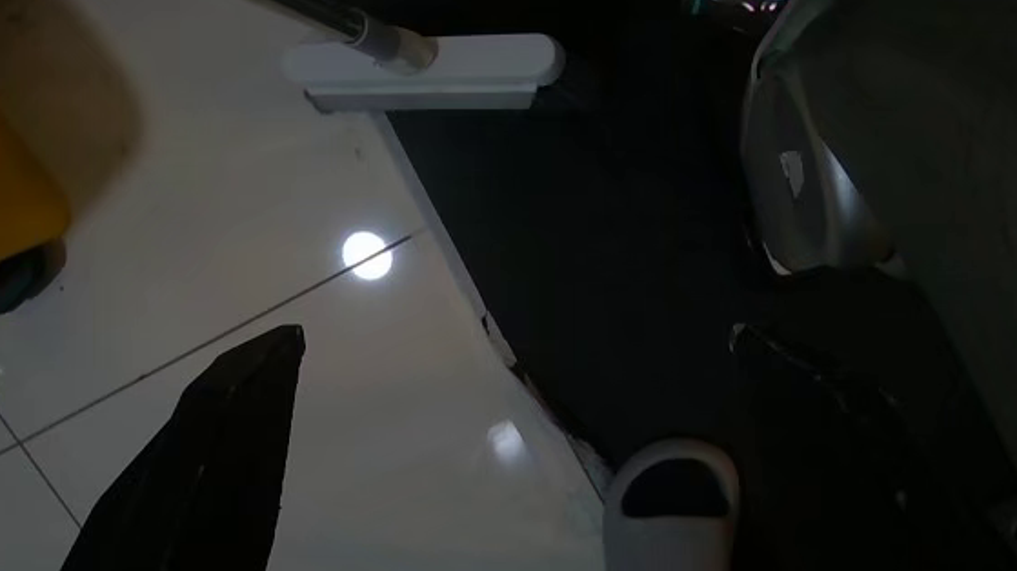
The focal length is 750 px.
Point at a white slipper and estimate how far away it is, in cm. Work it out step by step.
Position in the image: (666, 562)
Edges: (606, 554), (730, 554)
Apparent size = 730 - 606 = 124 px
Physical size: about 9.8 cm
Depth = focal length * physical size / apparent size = 750 * 9.8 / 124 = 59.3 cm
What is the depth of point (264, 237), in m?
0.664
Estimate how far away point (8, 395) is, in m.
0.771
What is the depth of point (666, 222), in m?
0.571
